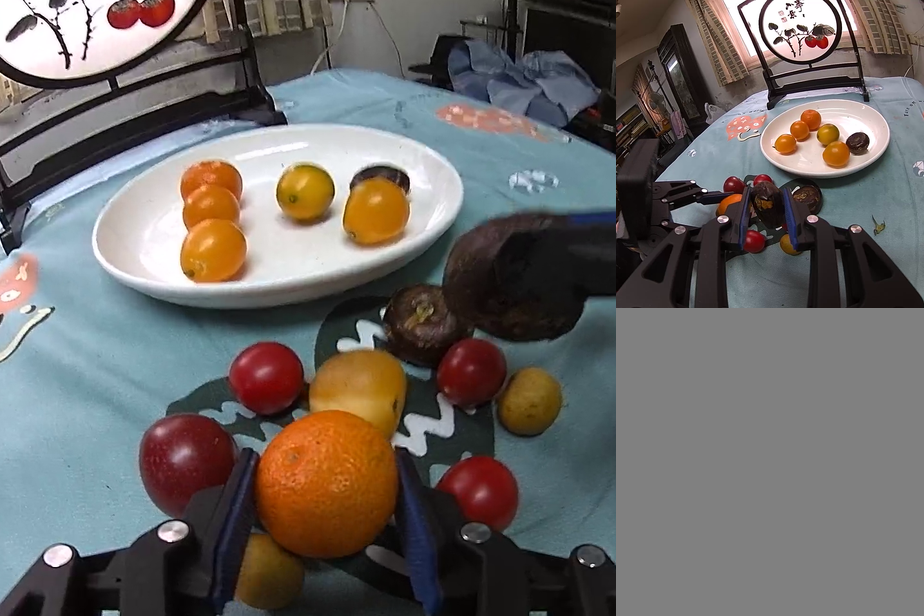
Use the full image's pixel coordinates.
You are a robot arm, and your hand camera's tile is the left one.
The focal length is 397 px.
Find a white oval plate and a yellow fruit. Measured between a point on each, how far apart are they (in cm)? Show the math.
White oval plate: at (426, 160), depth: about 27.1 cm
Yellow fruit: at (360, 386), depth: about 13.8 cm
Gap in the image plane: about 17.4 cm
Depth gap = 27.1 - 13.8 = 13.3 cm
Straight-line distance = sqrt(gap in the image plane^2 + depth gap^2) = sqrt(17.4^2 + 13.3^2) = 21.9 cm
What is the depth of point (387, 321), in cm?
17.8
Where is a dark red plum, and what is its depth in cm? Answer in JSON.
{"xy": [185, 460], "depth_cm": 11.9}
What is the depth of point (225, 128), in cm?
45.0
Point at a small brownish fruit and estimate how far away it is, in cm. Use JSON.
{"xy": [529, 400], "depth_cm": 13.7}
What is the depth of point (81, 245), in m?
0.275
